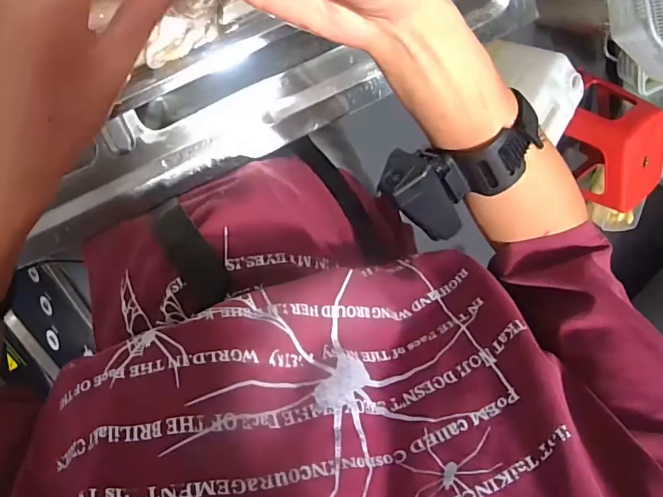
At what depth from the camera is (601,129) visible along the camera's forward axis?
4.333ft

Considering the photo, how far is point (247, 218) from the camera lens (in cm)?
39.5

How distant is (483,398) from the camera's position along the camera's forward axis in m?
0.266

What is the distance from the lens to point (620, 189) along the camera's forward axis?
4.557ft

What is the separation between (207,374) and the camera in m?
0.253

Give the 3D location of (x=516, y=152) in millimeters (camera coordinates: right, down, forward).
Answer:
(117, -52, 284)

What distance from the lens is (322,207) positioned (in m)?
0.426

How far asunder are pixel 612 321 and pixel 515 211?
0.100 m

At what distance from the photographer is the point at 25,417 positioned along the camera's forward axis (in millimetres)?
263

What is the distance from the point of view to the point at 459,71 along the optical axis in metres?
0.251

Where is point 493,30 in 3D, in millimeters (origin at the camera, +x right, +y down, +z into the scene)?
(217, -251, 545)

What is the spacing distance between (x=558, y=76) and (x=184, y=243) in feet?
3.731

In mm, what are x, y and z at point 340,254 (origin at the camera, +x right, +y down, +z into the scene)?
(7, 5, 408)

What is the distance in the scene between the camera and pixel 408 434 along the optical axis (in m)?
0.257
